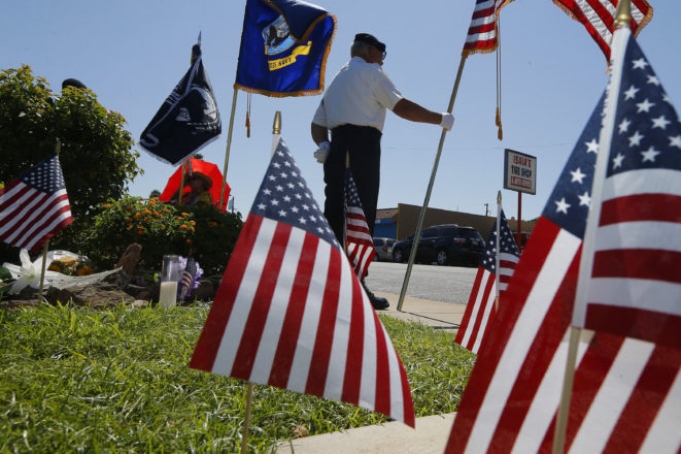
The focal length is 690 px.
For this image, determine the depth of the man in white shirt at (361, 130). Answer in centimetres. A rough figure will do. About 442 cm.
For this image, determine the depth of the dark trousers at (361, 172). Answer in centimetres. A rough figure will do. About 440 cm.
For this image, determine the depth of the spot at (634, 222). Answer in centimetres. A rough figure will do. About 181 cm.
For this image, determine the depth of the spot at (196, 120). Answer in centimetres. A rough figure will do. About 613 cm.
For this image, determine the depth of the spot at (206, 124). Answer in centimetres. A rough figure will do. About 615 cm.
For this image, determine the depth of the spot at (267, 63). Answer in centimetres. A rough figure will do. About 591 cm.
